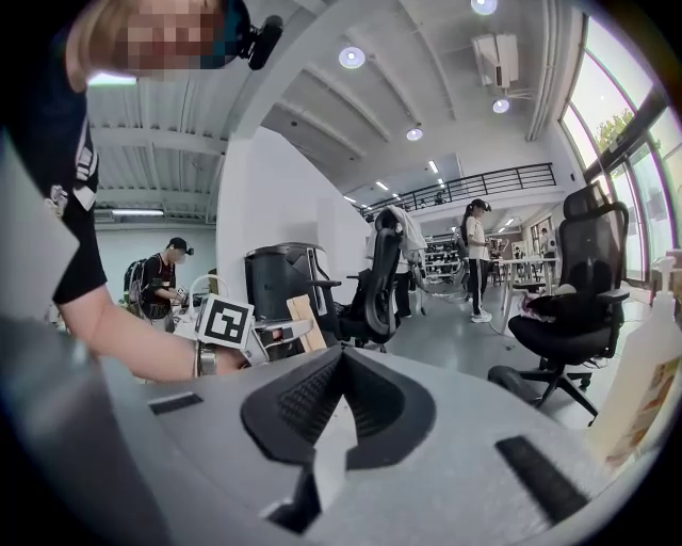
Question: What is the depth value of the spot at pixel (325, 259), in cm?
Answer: Around 159.0 cm

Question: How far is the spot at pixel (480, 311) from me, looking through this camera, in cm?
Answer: Around 160.5 cm

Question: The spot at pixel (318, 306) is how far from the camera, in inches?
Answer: Around 54.4 in

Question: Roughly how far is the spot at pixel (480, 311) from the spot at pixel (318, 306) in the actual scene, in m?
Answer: Around 1.950 m

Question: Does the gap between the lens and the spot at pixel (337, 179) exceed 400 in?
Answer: No

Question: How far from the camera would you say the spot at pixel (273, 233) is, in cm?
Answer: Around 235.8 cm

